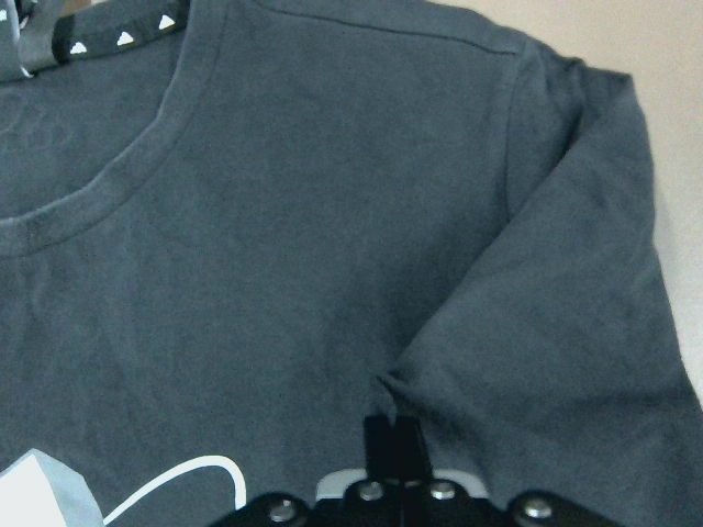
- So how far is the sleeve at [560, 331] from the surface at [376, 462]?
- It's about 88 millimetres.
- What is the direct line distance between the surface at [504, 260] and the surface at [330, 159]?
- They're about 76 millimetres apart.
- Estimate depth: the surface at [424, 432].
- Its depth is about 161 millimetres.
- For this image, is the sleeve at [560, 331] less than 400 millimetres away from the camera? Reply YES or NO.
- YES
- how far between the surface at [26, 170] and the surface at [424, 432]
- That's roughly 178 millimetres.
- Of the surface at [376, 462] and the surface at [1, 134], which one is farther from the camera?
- That's the surface at [1, 134].
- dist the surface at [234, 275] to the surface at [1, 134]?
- That's roughly 109 millimetres.
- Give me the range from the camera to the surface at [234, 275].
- It's 189 millimetres away.
